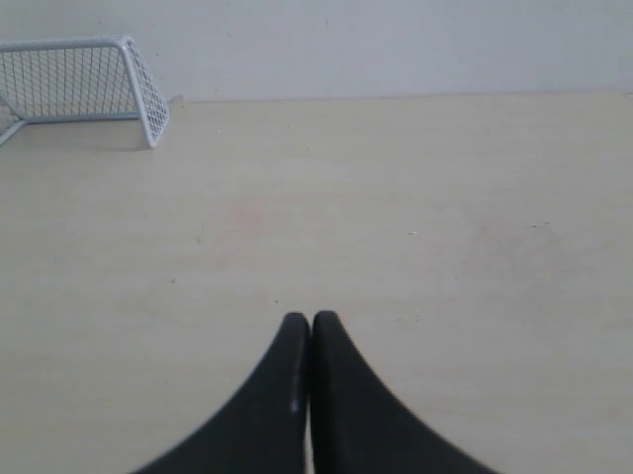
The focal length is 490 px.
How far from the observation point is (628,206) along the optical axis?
44.0 centimetres

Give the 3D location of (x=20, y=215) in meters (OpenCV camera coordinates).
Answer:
(-0.284, -0.001, 0.474)

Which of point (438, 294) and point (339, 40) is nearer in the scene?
point (438, 294)

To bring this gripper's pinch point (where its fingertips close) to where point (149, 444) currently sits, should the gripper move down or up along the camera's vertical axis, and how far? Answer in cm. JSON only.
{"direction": "down", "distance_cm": 9.9}

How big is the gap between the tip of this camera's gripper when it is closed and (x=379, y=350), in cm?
21.9

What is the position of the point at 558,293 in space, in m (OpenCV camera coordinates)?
(0.178, 0.057, 0.360)

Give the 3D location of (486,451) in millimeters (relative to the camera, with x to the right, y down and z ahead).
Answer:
(93, 129, 269)

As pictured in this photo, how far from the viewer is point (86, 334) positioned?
34.9cm

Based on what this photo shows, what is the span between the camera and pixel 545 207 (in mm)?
445

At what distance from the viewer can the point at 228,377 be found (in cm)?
31.4

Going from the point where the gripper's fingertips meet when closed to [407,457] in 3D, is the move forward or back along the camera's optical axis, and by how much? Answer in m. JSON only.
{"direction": "back", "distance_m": 0.058}

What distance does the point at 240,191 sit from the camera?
0.491m

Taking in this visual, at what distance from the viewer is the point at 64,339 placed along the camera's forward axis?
1.138ft

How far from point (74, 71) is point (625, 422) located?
2.135 feet

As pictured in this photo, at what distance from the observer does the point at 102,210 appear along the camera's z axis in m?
0.475

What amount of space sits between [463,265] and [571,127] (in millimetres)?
287

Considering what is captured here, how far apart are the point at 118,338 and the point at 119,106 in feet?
1.290

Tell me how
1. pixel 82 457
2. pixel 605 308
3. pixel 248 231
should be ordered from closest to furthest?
pixel 82 457
pixel 605 308
pixel 248 231

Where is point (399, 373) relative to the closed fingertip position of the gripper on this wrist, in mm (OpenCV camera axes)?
(54, 68, 191)

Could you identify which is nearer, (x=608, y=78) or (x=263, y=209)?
(x=263, y=209)

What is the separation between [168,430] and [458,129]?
0.447 meters

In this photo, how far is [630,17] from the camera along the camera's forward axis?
582mm

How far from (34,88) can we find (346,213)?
0.448 metres

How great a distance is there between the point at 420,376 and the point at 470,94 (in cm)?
45.6

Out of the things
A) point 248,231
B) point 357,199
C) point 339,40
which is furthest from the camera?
point 339,40

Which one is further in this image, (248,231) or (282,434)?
(248,231)

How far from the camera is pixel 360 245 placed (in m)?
0.415
